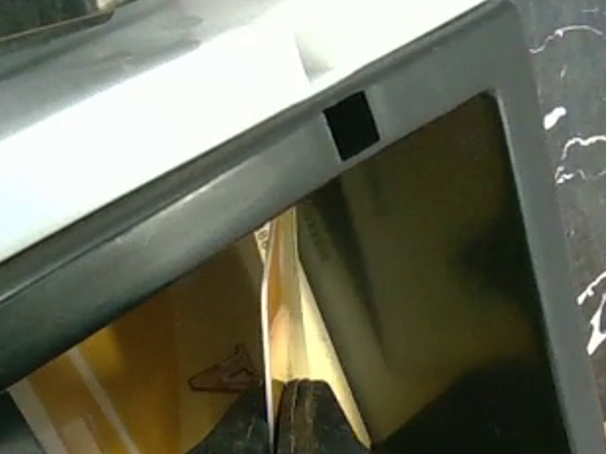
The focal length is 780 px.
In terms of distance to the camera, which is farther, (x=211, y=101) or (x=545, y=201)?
(x=545, y=201)

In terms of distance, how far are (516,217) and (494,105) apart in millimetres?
18

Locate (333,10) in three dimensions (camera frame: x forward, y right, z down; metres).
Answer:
(0.097, 0.004, -0.026)

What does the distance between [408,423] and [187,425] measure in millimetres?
51

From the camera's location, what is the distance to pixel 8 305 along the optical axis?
0.250 ft

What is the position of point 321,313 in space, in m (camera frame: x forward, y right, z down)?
(0.186, 0.005, 0.021)

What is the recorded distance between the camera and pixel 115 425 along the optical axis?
0.532 ft

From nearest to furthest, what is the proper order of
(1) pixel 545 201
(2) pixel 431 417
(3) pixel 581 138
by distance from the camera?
(1) pixel 545 201, (2) pixel 431 417, (3) pixel 581 138

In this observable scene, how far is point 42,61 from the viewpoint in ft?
0.45

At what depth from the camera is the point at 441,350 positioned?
0.504ft

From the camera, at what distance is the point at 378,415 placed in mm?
189

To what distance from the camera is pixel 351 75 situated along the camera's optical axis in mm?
97

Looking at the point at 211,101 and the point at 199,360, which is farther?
the point at 199,360

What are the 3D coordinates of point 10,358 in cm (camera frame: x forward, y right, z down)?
(7.6, -2.9, 1.3)

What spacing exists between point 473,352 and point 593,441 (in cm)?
2.7

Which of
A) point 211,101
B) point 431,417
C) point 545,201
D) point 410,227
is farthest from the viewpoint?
point 431,417

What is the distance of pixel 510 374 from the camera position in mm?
139

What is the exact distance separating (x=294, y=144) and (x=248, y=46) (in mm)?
12

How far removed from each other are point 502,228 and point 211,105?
0.06 metres

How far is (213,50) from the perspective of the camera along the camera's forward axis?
88mm

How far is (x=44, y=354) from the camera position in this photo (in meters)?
0.08

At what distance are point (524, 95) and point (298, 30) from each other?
0.04 m

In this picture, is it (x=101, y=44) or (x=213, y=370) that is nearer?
(x=101, y=44)
